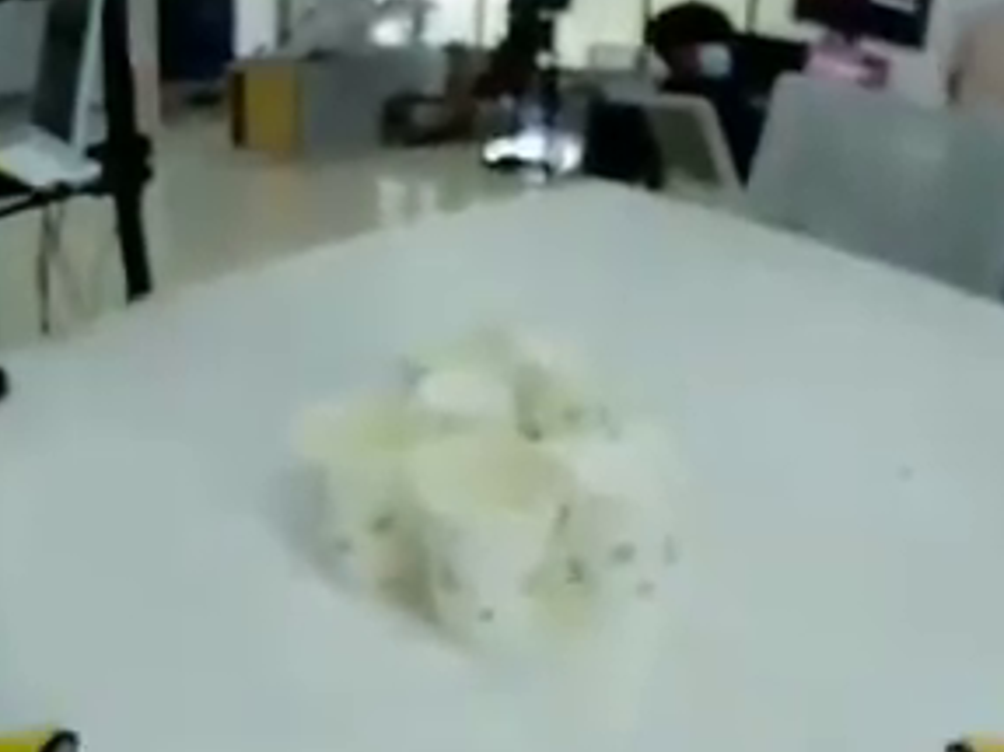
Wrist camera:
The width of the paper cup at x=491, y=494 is 5.7cm.
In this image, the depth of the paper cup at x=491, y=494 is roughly 32.1cm.
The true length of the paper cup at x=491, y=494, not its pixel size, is 10.4cm.
